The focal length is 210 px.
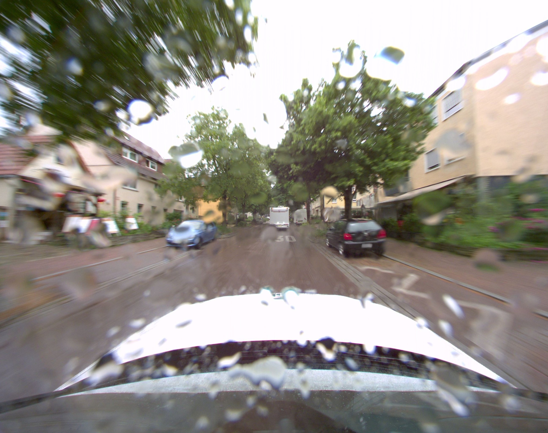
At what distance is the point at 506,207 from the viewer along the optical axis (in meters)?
9.32

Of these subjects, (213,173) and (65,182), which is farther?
(213,173)

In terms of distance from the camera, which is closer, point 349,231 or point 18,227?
point 349,231

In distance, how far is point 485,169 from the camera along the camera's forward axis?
10.7 metres

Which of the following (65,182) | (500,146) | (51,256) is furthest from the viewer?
(65,182)

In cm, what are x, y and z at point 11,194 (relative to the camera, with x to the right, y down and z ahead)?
(-1247, -97, 960)

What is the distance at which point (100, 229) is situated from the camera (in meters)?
10.2

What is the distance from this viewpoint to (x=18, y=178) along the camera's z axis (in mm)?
9910

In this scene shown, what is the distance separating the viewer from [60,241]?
32.1 feet

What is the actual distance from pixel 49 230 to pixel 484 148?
2365cm

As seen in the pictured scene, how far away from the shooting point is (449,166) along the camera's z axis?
12618 millimetres

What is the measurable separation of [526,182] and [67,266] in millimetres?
18070

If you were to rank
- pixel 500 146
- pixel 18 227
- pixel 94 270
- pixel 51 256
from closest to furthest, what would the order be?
pixel 94 270
pixel 51 256
pixel 18 227
pixel 500 146

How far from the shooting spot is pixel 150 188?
2019 centimetres

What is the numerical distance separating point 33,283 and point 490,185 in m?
18.1

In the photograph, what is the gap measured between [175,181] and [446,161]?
1973 cm

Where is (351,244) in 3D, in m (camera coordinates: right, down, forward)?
(2.69, 1.07, 7.47)

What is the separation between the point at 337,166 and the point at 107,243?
11.9 metres

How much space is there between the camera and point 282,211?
2312cm

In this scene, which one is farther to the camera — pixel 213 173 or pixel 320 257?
pixel 213 173

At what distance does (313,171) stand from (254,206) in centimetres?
2785

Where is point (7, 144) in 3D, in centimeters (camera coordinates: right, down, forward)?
(-538, -139, 409)

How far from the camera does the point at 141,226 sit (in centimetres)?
1375
